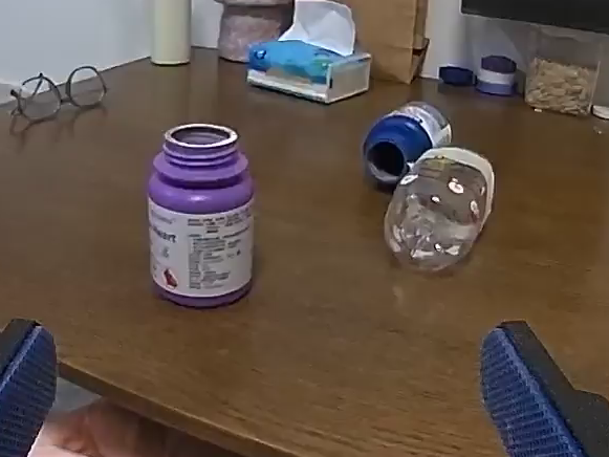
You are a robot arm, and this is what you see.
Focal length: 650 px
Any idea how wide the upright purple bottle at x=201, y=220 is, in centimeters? Close to 6.1 cm.
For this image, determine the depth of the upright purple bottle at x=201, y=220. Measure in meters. It's about 0.354 m away.
